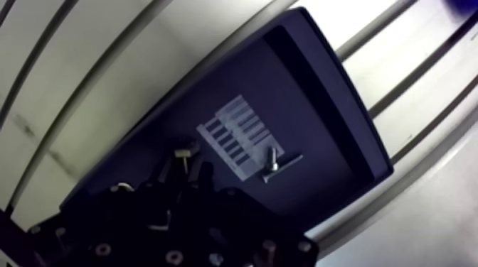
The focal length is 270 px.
From the viewpoint of this photo, the white striped label is 7 in away.
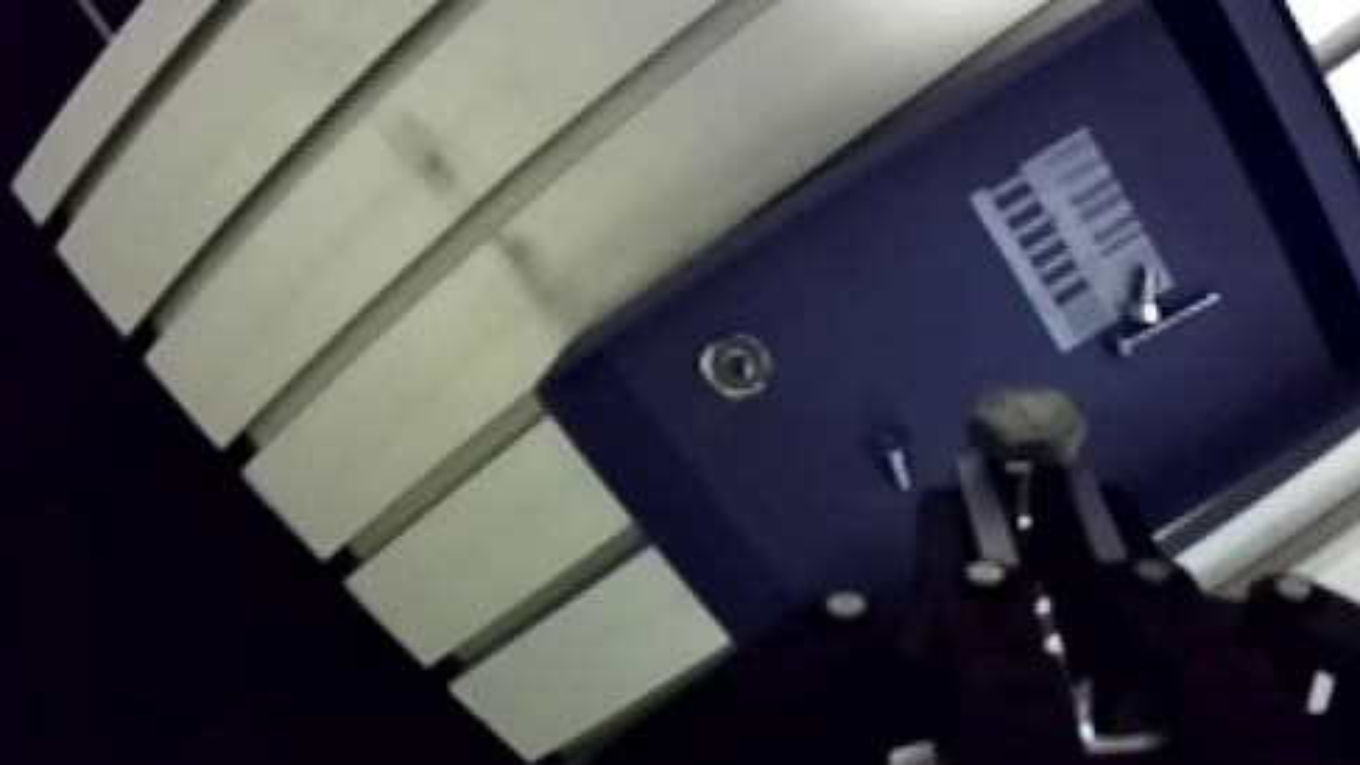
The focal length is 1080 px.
From the viewpoint of this photo, the tiny screw is 12 in away.
